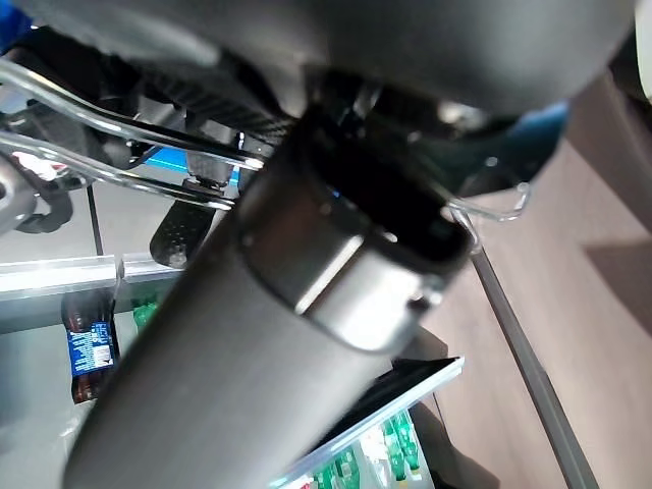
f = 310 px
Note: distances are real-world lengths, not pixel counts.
Straight-line distance, pixel (36, 443) to pixel (44, 422): 1.5 inches.
Of pixel (36, 443) and pixel (574, 116), the more distant from the viewpoint is pixel (574, 116).
Of pixel (44, 422) and pixel (97, 337), the camera is closer to pixel (97, 337).
Pixel (147, 288) is at a depth of 21.9 inches.
As the crow flies, pixel (574, 116) to pixel (147, 288) is 45.0 inches.
Seen from the camera, pixel (21, 469) lies at a depth of 21.3 inches.
Between pixel (21, 469) and pixel (97, 337), the distance is 13.0 inches.
